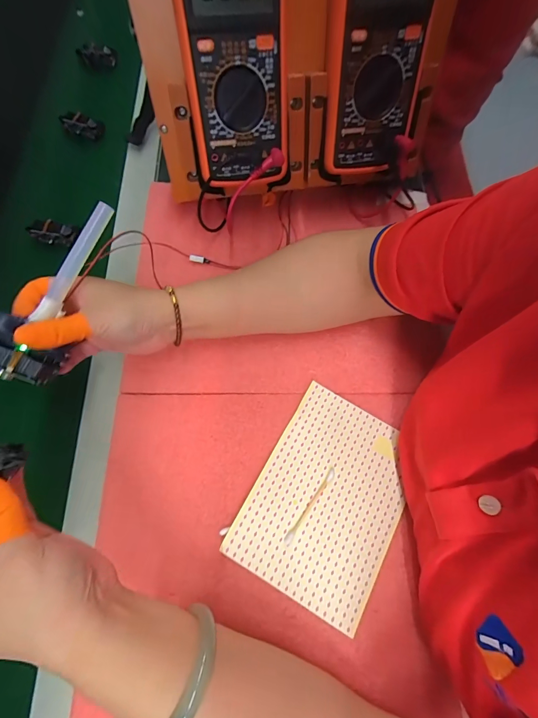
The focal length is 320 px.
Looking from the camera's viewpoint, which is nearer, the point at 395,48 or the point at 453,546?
the point at 453,546

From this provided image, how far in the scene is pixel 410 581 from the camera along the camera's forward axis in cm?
26.8

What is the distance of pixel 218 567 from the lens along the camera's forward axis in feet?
0.875

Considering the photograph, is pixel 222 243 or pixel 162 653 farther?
pixel 222 243

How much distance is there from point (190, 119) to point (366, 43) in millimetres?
159

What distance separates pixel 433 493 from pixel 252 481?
14.7 cm

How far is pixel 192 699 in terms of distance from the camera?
18.2cm

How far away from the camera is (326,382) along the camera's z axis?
0.323 meters

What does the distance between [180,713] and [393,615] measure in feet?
0.568

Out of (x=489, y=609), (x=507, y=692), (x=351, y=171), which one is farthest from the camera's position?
(x=351, y=171)

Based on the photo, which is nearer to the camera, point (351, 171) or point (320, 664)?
point (320, 664)

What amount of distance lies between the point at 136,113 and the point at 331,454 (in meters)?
0.479

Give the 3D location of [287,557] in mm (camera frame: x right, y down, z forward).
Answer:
(16, 166, 267)

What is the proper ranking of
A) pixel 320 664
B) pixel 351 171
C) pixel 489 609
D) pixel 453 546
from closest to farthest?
pixel 489 609
pixel 453 546
pixel 320 664
pixel 351 171

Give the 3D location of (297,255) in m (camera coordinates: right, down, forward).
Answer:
(0.027, -0.098, 0.304)

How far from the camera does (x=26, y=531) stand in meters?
0.176

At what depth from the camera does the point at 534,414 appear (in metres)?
0.179

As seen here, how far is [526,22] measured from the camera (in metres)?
0.449

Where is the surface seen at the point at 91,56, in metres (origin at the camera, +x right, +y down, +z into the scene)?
(-0.261, -0.446, 0.472)

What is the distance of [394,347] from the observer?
0.336 m

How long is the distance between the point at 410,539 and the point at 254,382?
19.6cm

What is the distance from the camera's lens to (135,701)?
0.555ft

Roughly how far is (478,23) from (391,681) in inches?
27.76
